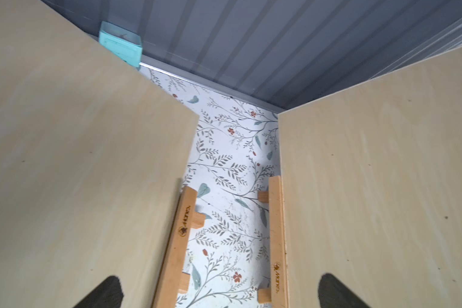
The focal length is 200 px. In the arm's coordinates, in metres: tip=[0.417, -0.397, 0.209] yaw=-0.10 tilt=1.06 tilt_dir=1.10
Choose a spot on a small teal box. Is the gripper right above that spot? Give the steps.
Small teal box: pixel (119, 39)
Going straight down, the gripper lands at: (145, 284)
Offset right in the picture ≈ -0.083 m
Offset up in the picture ≈ 0.300 m
Picture right, in the arm's axes = (cos(yaw), sin(yaw)) = (cos(-0.10), sin(-0.10)) = (0.995, -0.100)
Picture up, in the arm's axes = (-sin(yaw), cos(yaw)) = (0.100, 0.995)
Move = offset right × picture right + offset up × picture up = -0.083 × (0.995, -0.100) + 0.300 × (0.100, 0.995) = (-0.053, 0.307) m
Target = tip + move = (0.417, -0.397) + (-0.053, 0.307) = (0.364, -0.090) m
Length of the move = √((-0.053)² + 0.307²) = 0.312 m
Lined up (within 0.02 m)? 0.312 ≥ 0.02, so no
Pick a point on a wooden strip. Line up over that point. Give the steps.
Wooden strip: pixel (276, 190)
Going straight down, the gripper lands at: (145, 284)
Offset right in the picture ≈ 0.196 m
Offset up in the picture ≈ 0.130 m
Picture right, in the arm's axes = (cos(yaw), sin(yaw)) = (cos(-0.10), sin(-0.10)) = (0.995, -0.100)
Picture up, in the arm's axes = (-sin(yaw), cos(yaw)) = (0.100, 0.995)
Move = offset right × picture right + offset up × picture up = 0.196 × (0.995, -0.100) + 0.130 × (0.100, 0.995) = (0.208, 0.110) m
Target = tip + move = (0.417, -0.397) + (0.208, 0.110) = (0.625, -0.287) m
Length of the move = √(0.208² + 0.110²) = 0.235 m
Lined up before moving (within 0.02 m)? 0.235 ≥ 0.02, so no
